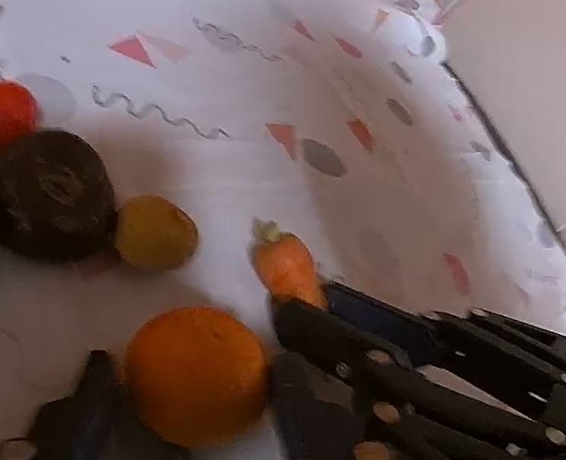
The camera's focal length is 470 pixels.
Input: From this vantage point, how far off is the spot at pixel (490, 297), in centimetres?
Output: 30.9 cm
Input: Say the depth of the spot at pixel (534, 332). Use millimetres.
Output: 172 mm
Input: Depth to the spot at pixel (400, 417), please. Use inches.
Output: 4.2 in
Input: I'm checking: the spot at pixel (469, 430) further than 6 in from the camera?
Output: nope
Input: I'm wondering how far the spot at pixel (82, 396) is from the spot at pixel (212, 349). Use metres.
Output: 0.033 m
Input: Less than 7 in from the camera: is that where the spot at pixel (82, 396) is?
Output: yep
